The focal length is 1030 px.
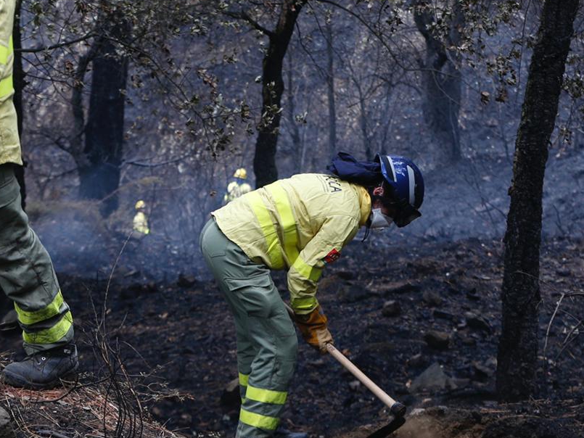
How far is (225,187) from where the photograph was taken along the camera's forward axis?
16.2 metres

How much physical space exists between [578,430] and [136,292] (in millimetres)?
5633

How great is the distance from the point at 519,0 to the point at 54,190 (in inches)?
331

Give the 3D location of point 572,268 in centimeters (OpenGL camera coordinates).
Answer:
(286, -51, -1073)

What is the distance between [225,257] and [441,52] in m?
5.81

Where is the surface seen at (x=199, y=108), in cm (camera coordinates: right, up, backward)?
(-85, 102, -940)

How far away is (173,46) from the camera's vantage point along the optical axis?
53.2ft

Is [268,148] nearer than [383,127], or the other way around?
[268,148]

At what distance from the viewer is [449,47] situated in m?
8.55

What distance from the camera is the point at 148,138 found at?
58.6 feet

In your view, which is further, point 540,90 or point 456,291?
point 456,291

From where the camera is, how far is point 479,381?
23.6ft

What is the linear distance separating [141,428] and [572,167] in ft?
48.2

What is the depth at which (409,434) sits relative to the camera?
5796 millimetres

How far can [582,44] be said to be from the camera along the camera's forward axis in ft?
32.6

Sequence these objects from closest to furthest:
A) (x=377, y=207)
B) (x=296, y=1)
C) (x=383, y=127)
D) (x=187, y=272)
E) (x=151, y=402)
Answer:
(x=377, y=207) < (x=151, y=402) < (x=296, y=1) < (x=187, y=272) < (x=383, y=127)

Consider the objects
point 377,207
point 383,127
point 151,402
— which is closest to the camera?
point 377,207

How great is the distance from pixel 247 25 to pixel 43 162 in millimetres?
8989

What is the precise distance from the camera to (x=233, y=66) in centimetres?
1838

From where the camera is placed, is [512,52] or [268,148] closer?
[512,52]

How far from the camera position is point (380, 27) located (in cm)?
960

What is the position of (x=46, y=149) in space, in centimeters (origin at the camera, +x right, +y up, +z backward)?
(-450, 127, -1858)

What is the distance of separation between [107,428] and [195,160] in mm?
11593
